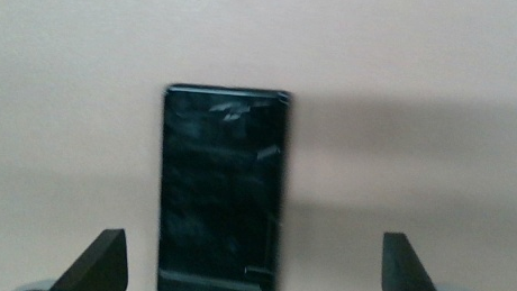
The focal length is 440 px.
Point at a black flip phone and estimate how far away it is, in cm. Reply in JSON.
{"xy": [225, 134], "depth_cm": 24.4}
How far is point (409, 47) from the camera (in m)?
0.242
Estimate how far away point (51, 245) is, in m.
0.262
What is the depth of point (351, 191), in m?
0.253
